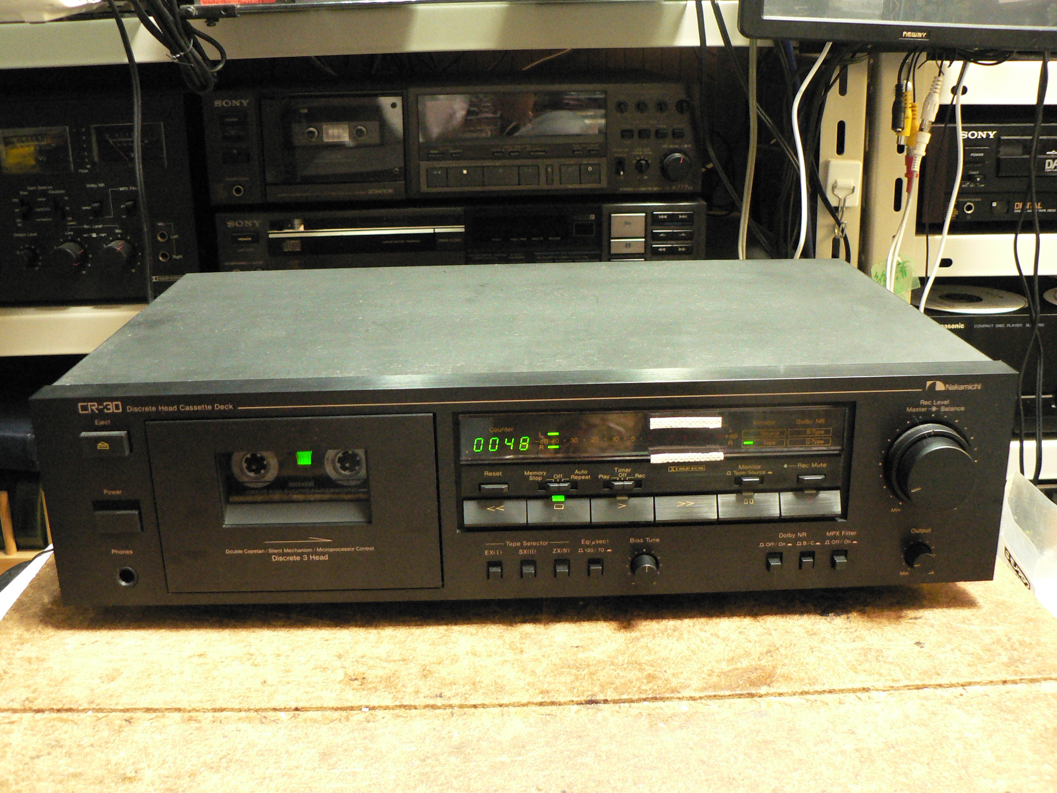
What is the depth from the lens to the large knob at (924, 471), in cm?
48.6
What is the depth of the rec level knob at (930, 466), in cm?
48.6
